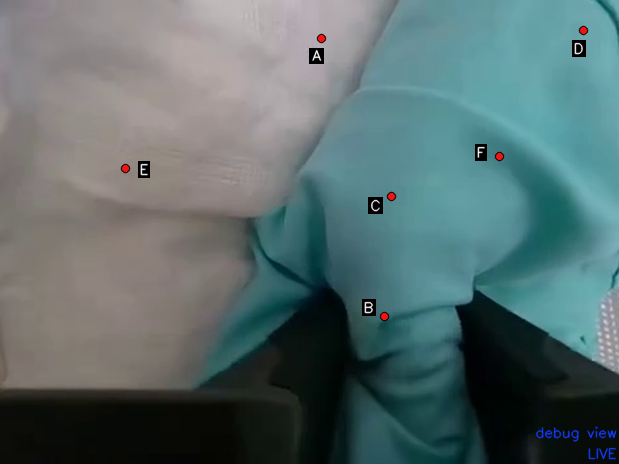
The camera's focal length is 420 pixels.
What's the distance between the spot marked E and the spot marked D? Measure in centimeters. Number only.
9.7

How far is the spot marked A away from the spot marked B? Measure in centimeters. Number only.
6.1

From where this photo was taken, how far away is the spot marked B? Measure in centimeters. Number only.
7.4

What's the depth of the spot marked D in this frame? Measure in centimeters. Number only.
8.1

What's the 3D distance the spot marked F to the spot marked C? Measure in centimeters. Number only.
2.4

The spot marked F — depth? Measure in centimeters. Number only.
7.9

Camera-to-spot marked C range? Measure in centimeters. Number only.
7.5

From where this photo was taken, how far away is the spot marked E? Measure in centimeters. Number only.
8.3

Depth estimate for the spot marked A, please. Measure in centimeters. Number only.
9.2

